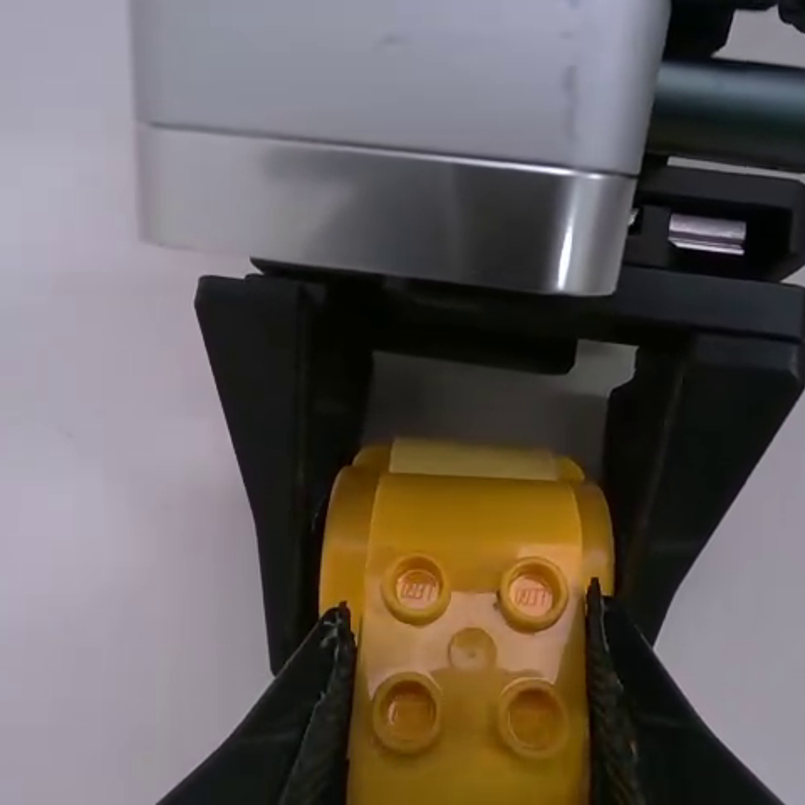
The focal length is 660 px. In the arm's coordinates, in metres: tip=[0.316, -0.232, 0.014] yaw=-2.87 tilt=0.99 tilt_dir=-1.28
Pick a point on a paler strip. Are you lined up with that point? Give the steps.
Paler strip: at (477, 458)
Spot straight below the gripper: (442, 646)
Offset right in the picture ≈ 0.007 m
Offset up in the picture ≈ 0.031 m
Picture right, in the arm's axes = (cos(yaw), sin(yaw)) = (cos(-2.87), sin(-2.87)) = (-0.963, -0.268)
Picture up, in the arm's axes = (-sin(yaw), cos(yaw)) = (0.268, -0.963)
Move = offset right × picture right + offset up × picture up = 0.007 × (-0.963, -0.268) + 0.031 × (0.268, -0.963) = (0.002, -0.032) m
New position = tip + move = (0.316, -0.232) + (0.002, -0.032) = (0.318, -0.264) m
Distance to move = √(0.002² + (-0.032)²) = 0.032 m
Lined up (within 0.02 m)? 0.032 ≥ 0.02, so no
